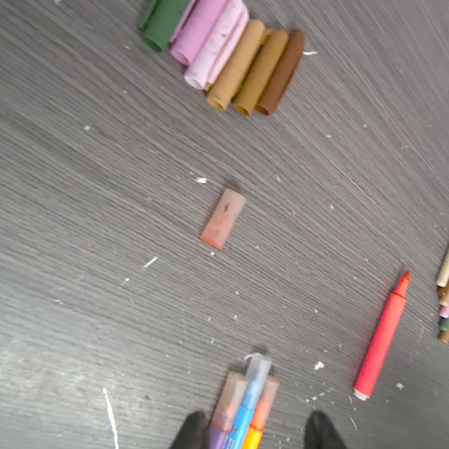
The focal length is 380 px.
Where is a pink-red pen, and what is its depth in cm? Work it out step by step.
Pixel: (381, 337)
Edges: (359, 398), (408, 271)
Size in pixels = √((408 - 359)² + (398 - 271)²) = 136 px
Real size ≈ 12.2 cm
Distance = focal length · real size / size in pixels = 380 · 12.2 / 136 = 34.1 cm
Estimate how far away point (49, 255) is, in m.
0.202
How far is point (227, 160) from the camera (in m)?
0.254
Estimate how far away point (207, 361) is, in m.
0.268
